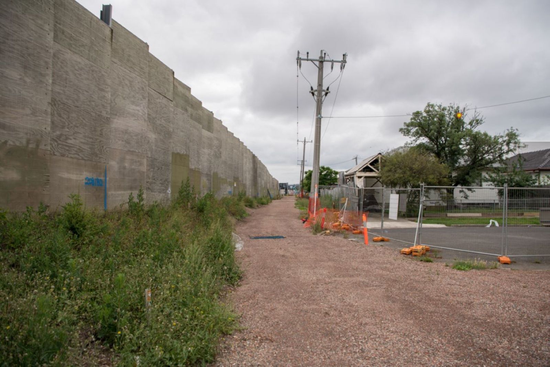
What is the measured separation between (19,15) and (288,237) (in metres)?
10.1

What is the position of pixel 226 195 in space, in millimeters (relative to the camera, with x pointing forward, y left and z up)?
(26688, 3809, -902)

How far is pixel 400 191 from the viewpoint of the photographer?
1819 cm

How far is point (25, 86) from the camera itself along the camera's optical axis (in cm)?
722

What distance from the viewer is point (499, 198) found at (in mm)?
10906

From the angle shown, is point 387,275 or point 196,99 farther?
point 196,99

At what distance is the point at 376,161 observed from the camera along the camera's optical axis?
34031 millimetres

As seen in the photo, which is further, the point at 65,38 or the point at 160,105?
the point at 160,105

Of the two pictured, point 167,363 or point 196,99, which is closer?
point 167,363

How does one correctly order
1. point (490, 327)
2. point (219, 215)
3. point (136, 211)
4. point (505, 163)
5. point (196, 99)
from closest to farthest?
1. point (490, 327)
2. point (136, 211)
3. point (219, 215)
4. point (196, 99)
5. point (505, 163)

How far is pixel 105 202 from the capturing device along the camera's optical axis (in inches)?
398

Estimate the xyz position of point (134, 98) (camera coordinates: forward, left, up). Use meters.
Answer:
(11.55, 4.75, 2.87)

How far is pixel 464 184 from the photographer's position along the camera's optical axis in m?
26.5

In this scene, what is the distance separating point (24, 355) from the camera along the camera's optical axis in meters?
2.63

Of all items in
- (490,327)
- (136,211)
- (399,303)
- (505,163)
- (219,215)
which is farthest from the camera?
(505,163)

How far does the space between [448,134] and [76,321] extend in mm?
27263

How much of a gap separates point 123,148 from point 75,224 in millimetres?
4960

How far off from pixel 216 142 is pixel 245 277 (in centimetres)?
1721

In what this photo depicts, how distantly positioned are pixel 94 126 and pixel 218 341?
783 centimetres

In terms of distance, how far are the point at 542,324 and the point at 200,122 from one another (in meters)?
17.4

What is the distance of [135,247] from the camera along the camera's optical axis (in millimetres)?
6133

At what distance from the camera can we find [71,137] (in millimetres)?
8570

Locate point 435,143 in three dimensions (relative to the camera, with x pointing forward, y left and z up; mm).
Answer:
(26609, -12520, 3100)
